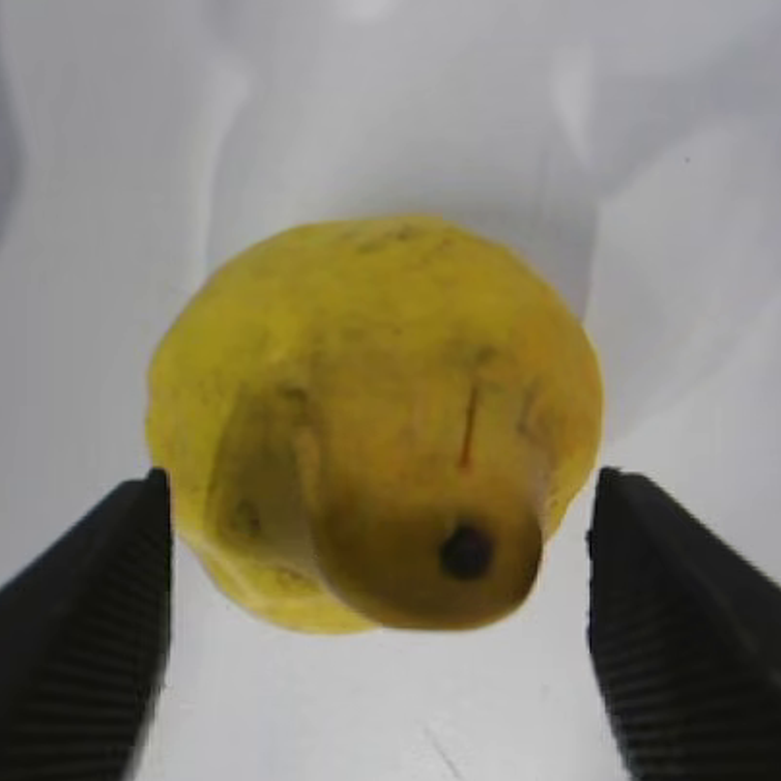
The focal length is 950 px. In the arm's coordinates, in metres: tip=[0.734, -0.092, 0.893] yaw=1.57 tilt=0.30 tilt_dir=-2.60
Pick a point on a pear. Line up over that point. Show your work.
Pear: at (372, 412)
Spot straight below the gripper: (376, 539)
Error right in the picture ~ -0.001 m
Error up in the picture ~ 0.016 m
Picture right, in the arm's axes = (cos(yaw), sin(yaw)) = (cos(1.57), sin(1.57)) = (0.001, 1.000)
Picture up, in the arm's axes = (-sin(yaw), cos(yaw)) = (-1.000, 0.001)
Move = error right * picture right + error up * picture up = -0.001 * (0.001, 1.000) + 0.016 * (-1.000, 0.001) = (-0.016, -0.001) m
New position = tip + move = (0.734, -0.092) + (-0.016, -0.001) = (0.718, -0.093) m
Length of the move = sqrt((-0.016)**2 + (-0.001)**2) = 0.016 m
Lined up already (within 0.02 m)? 0.016 < 0.02, so yes
